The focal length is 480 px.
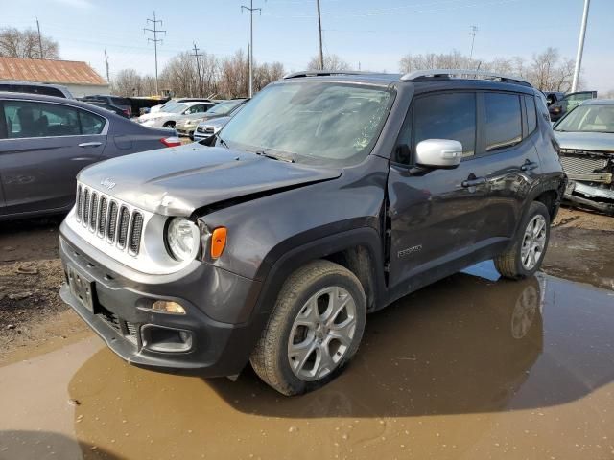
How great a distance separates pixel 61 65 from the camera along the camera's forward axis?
54062 millimetres

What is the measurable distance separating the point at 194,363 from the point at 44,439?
0.87 metres

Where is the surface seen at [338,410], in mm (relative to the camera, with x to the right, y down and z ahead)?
(179, 1039, 2781)

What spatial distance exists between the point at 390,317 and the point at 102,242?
7.68 ft

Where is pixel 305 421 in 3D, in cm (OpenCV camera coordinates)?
(-1, 106, 269)

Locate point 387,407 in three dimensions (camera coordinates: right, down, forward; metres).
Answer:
(0.47, 1.04, 2.83)

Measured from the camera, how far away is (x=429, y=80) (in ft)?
11.7

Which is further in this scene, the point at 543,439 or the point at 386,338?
the point at 386,338

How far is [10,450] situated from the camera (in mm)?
2396

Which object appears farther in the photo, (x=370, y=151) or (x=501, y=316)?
(x=501, y=316)

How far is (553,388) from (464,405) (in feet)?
2.17

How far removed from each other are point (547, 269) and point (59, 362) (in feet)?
16.1

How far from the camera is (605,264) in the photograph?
18.6ft

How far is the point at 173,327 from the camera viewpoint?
2.39 metres

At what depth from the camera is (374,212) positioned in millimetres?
2994

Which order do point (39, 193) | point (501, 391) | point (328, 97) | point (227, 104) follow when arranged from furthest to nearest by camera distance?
point (227, 104)
point (39, 193)
point (328, 97)
point (501, 391)

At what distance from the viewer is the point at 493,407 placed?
287 cm

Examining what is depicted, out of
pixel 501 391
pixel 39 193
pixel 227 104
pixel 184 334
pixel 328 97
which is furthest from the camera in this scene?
pixel 227 104

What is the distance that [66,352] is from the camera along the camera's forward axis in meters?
3.31

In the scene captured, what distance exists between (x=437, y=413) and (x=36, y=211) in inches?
189

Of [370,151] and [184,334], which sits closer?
[184,334]

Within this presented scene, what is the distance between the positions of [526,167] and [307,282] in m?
2.76

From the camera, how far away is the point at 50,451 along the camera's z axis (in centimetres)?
240
